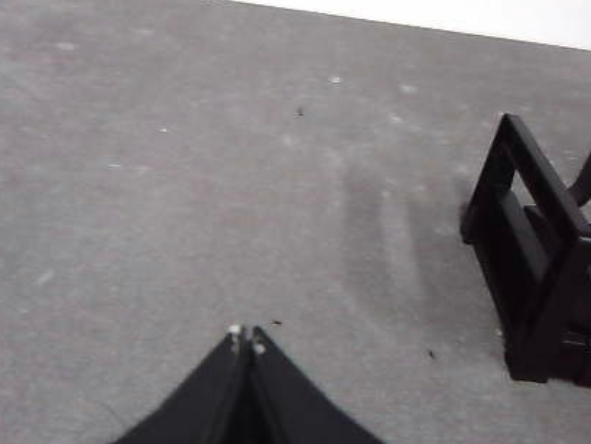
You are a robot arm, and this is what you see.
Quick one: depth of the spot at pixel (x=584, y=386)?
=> around 308 millimeters
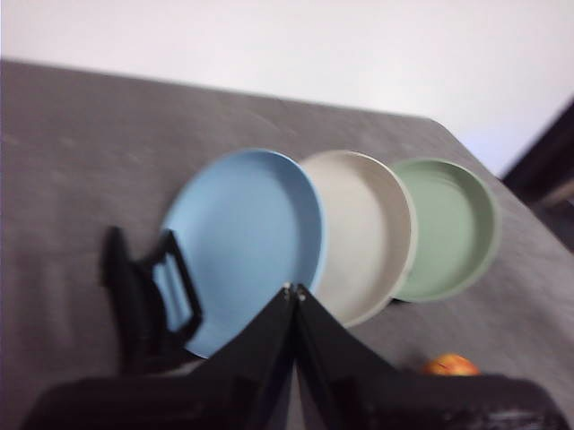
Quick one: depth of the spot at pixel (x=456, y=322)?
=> around 590 millimeters
